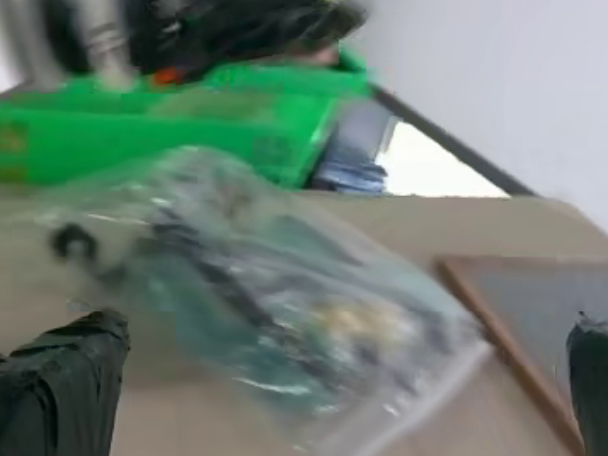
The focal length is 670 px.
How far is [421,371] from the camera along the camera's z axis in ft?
1.229

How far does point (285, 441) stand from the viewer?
37.8 centimetres

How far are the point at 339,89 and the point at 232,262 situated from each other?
0.283 m

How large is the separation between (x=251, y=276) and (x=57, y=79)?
0.471 ft

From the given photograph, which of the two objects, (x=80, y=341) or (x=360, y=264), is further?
(x=360, y=264)

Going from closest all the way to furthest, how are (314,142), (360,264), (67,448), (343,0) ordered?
(67,448)
(343,0)
(360,264)
(314,142)

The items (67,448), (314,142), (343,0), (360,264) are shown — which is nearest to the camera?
(67,448)

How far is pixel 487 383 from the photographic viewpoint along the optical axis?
0.453 m

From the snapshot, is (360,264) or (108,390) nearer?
(108,390)

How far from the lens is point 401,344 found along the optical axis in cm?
37.3

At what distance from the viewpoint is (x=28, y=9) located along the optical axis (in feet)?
0.974

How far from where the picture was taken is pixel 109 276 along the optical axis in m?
0.408

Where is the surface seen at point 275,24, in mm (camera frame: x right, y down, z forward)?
(-13, -95, 324)

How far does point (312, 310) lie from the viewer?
366mm

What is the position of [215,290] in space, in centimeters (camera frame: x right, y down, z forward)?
(-4.9, 3.5, 37.3)

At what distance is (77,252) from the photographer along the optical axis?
40.6 cm

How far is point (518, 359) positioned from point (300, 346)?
188mm

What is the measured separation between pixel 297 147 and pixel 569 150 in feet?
1.455

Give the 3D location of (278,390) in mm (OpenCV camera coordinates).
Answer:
(-13, 89, 359)

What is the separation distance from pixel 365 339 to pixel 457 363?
7.8 centimetres

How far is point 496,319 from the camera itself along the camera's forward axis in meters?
0.503

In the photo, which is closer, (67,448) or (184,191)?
(67,448)

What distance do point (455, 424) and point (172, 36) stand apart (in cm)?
28.0
